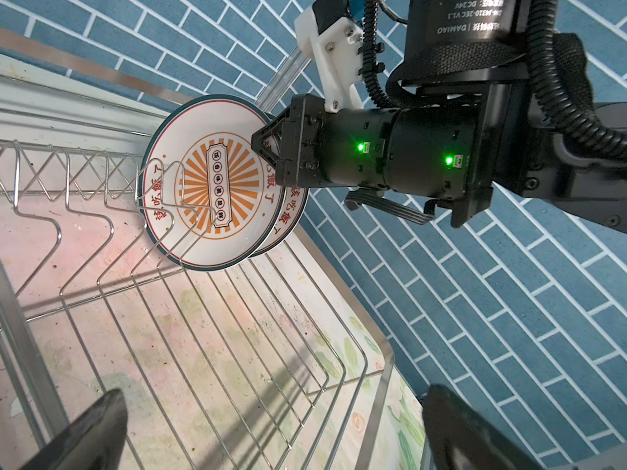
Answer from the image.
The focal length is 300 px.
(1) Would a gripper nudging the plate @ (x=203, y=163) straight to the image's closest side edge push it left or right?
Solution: left
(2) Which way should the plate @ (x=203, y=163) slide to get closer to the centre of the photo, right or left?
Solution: right
